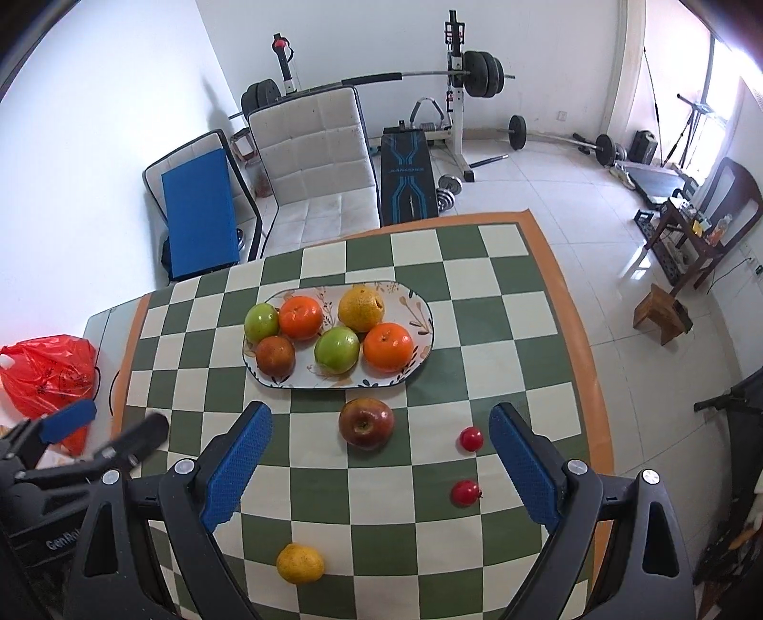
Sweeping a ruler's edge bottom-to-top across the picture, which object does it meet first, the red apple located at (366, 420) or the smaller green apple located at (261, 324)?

The red apple

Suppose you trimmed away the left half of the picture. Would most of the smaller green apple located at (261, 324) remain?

No

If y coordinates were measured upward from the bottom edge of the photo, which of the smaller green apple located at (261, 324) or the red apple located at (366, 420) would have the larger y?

The smaller green apple

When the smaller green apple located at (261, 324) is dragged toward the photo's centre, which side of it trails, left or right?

Left

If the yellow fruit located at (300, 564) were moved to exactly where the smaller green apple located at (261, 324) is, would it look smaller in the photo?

Yes

